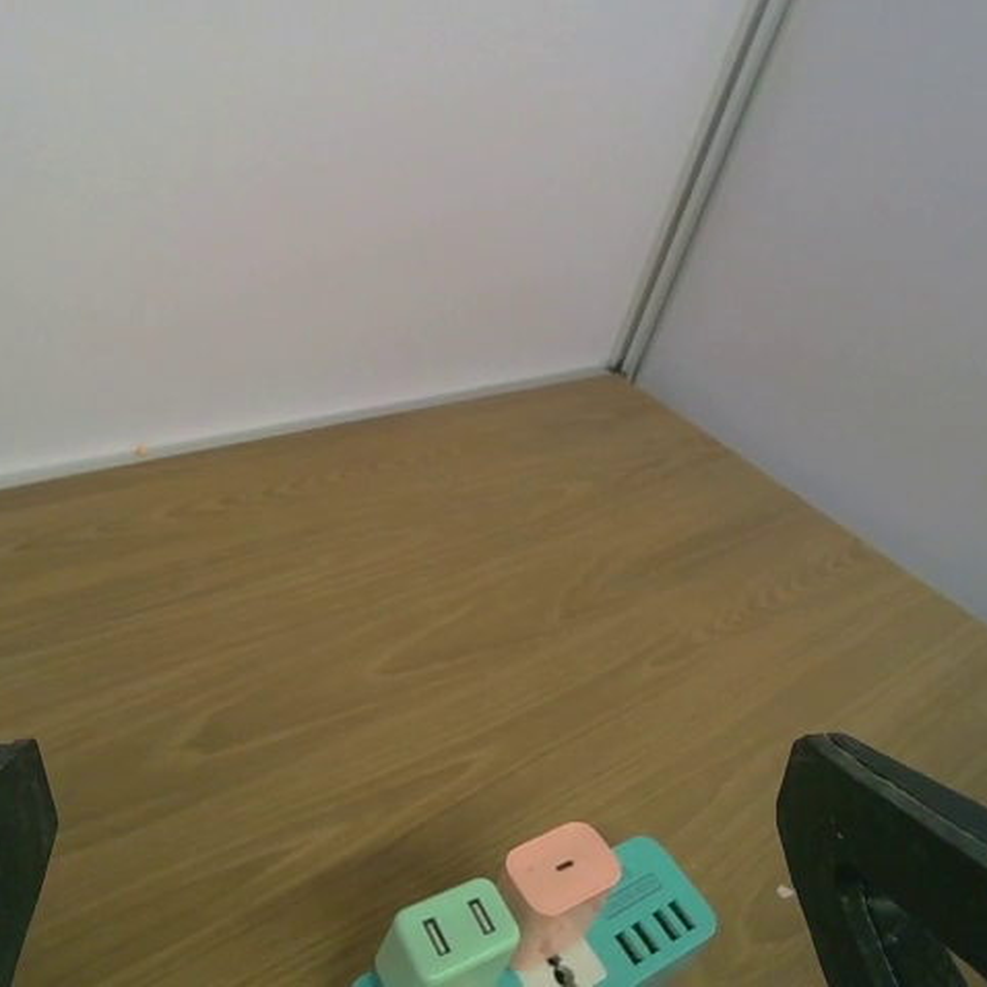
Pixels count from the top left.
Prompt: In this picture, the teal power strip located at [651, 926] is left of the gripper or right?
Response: right

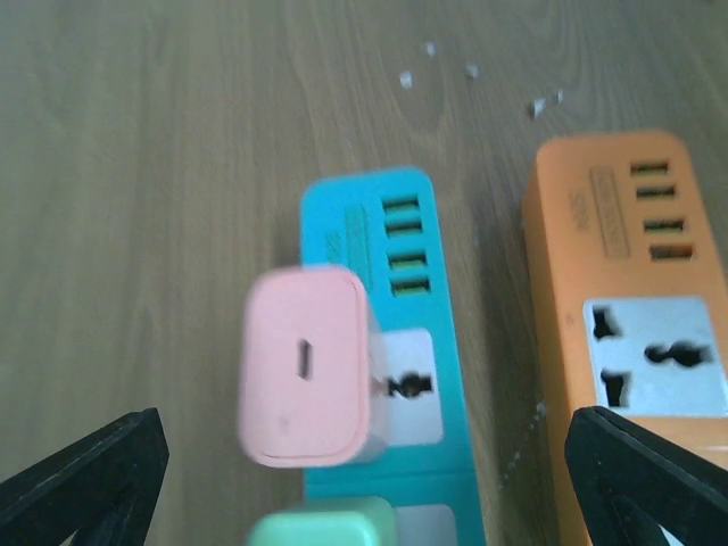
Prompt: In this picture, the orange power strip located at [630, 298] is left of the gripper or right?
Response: right

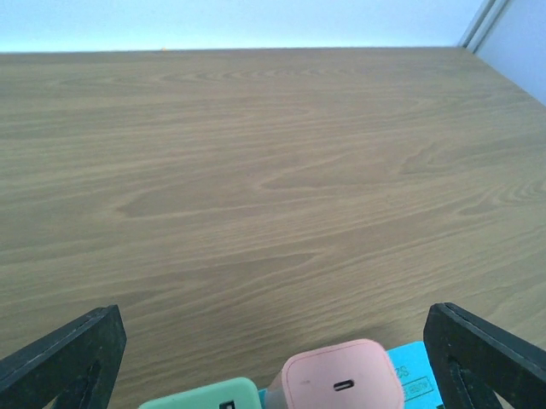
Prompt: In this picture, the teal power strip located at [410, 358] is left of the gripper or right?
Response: right

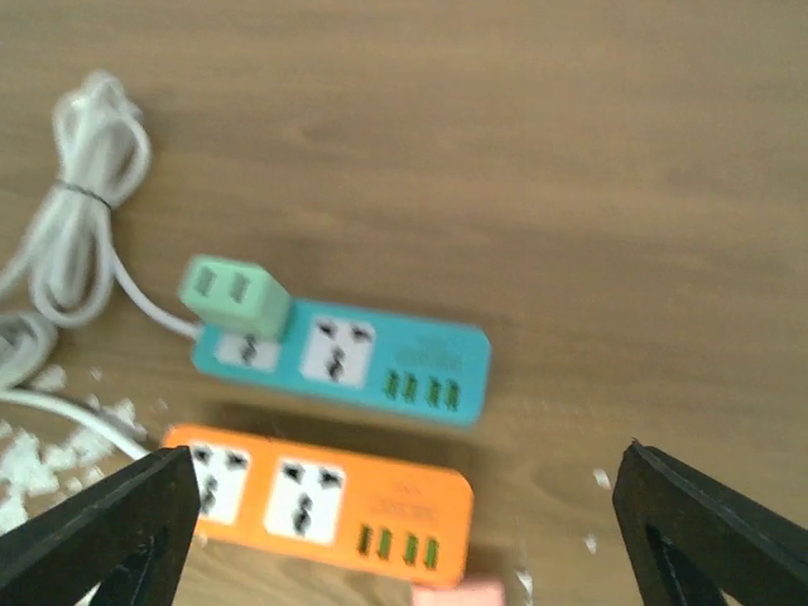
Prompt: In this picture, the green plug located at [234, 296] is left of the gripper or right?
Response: left

